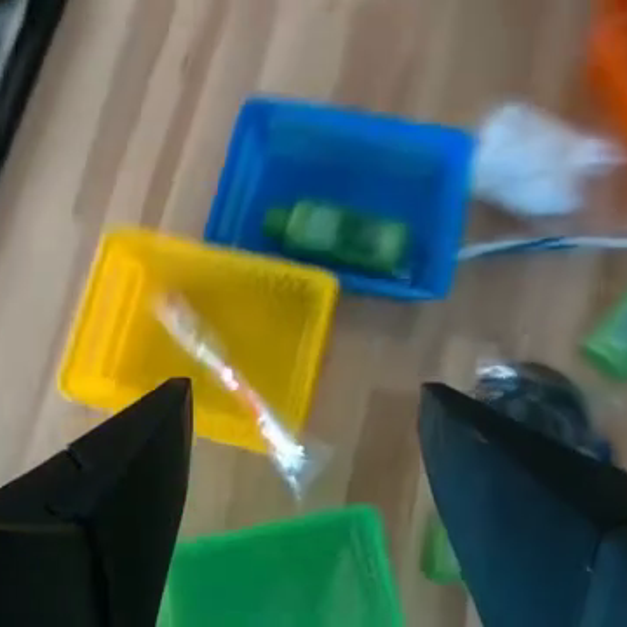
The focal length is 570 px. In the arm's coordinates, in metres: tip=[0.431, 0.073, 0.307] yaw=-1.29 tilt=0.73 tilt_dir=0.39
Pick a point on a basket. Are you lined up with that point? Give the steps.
Basket: pixel (251, 155)
Going straight down, the gripper lands at: (318, 507)
Offset right in the image ~ -0.037 m
Offset up in the image ~ 0.237 m
Image right, in the arm's axes = (cos(yaw), sin(yaw)) = (cos(-1.29), sin(-1.29)) = (0.277, -0.961)
Image up, in the arm's axes = (-sin(yaw), cos(yaw)) = (0.961, 0.277)
Move = offset right * image right + offset up * image up = -0.037 * (0.277, -0.961) + 0.237 * (0.961, 0.277) = (0.218, 0.101) m
Target = tip + move = (0.431, 0.073) + (0.218, 0.101) = (0.649, 0.174) m
Distance to move = sqrt(0.218**2 + 0.101**2) = 0.240 m
Lined up (within 0.02 m)? 0.240 >= 0.02, so no
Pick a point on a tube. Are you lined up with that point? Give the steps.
Tube: pixel (343, 230)
Going straight down, the gripper lands at: (318, 507)
Offset right in the image ~ 0.026 m
Offset up in the image ~ 0.176 m
Image right, in the arm's axes = (cos(yaw), sin(yaw)) = (cos(-1.29), sin(-1.29)) = (0.277, -0.961)
Image up, in the arm's axes = (-sin(yaw), cos(yaw)) = (0.961, 0.277)
Move = offset right * image right + offset up * image up = 0.026 * (0.277, -0.961) + 0.176 * (0.961, 0.277) = (0.176, 0.024) m
Target = tip + move = (0.431, 0.073) + (0.176, 0.024) = (0.607, 0.097) m
Distance to move = sqrt(0.176**2 + 0.024**2) = 0.178 m
Lined up (within 0.02 m)? 0.178 >= 0.02, so no
